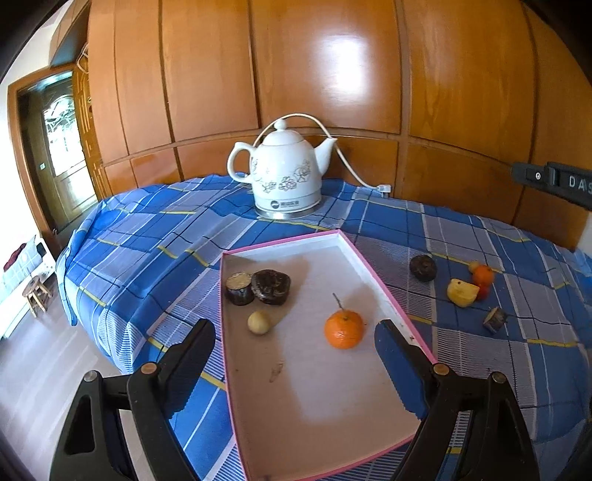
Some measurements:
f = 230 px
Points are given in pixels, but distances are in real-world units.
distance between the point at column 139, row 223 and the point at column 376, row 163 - 66.3 cm
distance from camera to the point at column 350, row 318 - 21.3 cm
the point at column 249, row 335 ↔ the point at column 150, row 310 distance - 14.7 cm
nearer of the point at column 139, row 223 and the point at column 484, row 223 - the point at column 484, row 223
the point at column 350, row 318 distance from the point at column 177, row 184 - 77.4 cm
